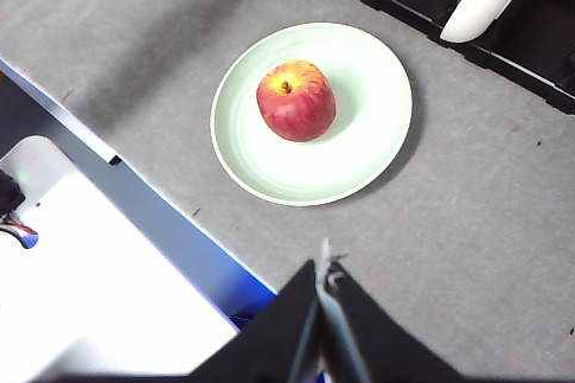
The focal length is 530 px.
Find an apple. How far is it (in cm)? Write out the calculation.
Pixel: (294, 94)
Opposite edges: (278, 65), (314, 137)
Span in the image = √((314 - 278)² + (137 - 65)²) = 80 px
Actual span ≈ 7.4 cm
Depth = focal length · actual span / span in the image = 530 · 7.4 / 80 = 49.0 cm
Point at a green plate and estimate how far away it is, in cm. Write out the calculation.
Pixel: (320, 171)
Opposite edges: (211, 114), (410, 114)
Span in the image = 410 - 211 = 199 px
Actual span ≈ 19.9 cm
Depth = focal length · actual span / span in the image = 530 · 19.9 / 199 = 53.0 cm
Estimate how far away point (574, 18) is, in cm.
53.0
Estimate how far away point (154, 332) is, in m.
0.486
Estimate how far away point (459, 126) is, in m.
0.515
